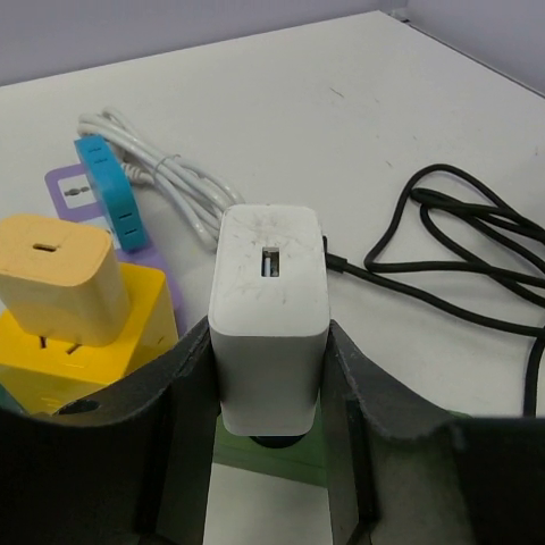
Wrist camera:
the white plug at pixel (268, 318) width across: 3.0cm.
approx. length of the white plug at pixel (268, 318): 7.7cm.
